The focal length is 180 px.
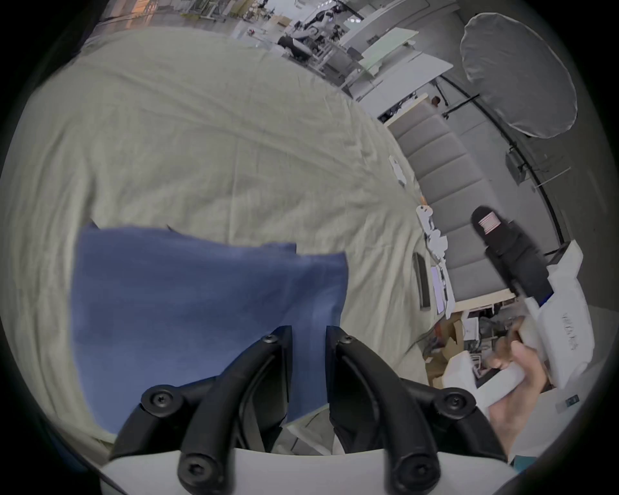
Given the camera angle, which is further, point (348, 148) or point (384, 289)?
point (348, 148)

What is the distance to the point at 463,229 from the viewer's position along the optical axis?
2.043 feet

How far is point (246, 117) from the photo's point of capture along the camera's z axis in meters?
0.247

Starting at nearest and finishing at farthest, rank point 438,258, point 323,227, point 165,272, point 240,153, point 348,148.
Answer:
point 165,272, point 240,153, point 323,227, point 348,148, point 438,258

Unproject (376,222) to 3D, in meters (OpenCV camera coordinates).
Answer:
(0.145, -0.056, 0.378)

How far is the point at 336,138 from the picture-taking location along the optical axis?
0.416 meters

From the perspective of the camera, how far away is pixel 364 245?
1.052ft

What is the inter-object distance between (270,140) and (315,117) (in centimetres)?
22.3

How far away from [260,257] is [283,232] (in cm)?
5.1

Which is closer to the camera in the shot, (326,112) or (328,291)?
(328,291)

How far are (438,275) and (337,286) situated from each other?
1.775 ft

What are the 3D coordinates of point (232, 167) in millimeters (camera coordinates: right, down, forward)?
(-96, -101, 202)

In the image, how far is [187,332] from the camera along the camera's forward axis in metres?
0.118

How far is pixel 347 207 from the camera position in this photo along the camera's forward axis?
12.90 inches

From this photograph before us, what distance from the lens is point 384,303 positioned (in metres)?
0.300

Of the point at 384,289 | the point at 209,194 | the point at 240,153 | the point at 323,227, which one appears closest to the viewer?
the point at 209,194

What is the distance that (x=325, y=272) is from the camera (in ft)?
0.751

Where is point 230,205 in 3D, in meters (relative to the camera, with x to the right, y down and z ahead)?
(-0.086, -0.047, 0.186)

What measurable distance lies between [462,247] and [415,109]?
2.848 ft

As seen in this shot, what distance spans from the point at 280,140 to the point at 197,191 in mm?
181

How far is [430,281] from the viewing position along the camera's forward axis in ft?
1.598

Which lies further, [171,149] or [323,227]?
[323,227]

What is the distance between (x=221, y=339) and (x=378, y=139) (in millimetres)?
865
